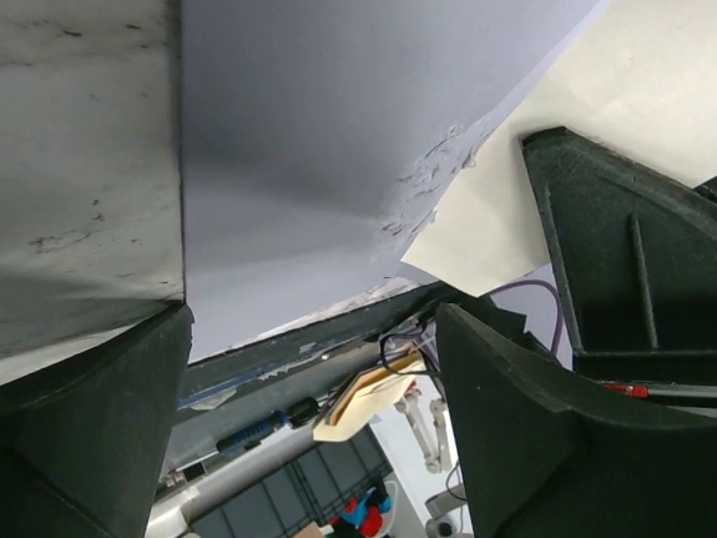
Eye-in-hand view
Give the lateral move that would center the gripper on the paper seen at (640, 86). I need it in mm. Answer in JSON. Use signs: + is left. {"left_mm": -82}
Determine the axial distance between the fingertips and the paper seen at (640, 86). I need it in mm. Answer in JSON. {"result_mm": 25}
